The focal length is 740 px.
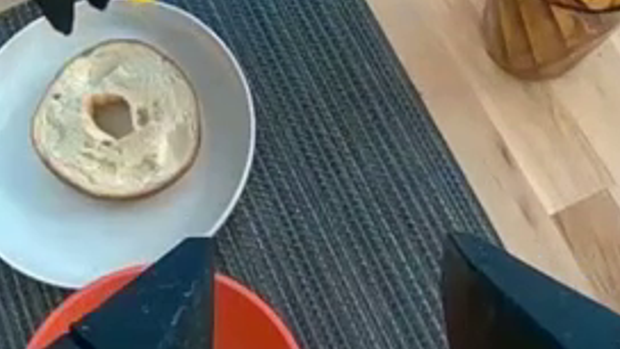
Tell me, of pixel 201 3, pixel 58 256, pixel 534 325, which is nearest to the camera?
pixel 534 325

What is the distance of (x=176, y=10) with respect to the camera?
1.517 feet

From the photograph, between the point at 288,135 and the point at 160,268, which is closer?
the point at 160,268

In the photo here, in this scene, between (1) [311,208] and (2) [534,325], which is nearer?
(2) [534,325]

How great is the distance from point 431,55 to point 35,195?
263 millimetres

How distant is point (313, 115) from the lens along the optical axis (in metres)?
0.47

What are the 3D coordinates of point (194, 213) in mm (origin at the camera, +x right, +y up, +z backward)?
(-70, -23, -444)

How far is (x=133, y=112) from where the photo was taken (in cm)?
44.5

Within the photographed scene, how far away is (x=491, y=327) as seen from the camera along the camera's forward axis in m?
0.09

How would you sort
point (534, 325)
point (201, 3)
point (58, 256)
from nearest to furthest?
point (534, 325) → point (58, 256) → point (201, 3)

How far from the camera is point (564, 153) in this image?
452 mm

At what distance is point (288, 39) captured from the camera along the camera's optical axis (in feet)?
1.57

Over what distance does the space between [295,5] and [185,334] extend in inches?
16.69

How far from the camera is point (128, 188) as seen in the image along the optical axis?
43.0 centimetres

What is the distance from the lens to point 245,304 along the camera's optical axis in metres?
0.37

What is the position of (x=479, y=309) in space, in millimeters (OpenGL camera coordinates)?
(20, -16, -90)

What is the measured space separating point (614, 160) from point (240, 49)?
239 mm

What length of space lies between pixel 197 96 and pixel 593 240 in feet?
0.82

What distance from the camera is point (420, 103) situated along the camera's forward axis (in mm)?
464

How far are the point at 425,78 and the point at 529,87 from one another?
0.209 ft

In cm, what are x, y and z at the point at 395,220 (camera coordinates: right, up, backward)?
(5.0, -2.6, -44.5)

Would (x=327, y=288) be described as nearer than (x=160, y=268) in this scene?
No

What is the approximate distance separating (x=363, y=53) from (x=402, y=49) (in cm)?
2.5
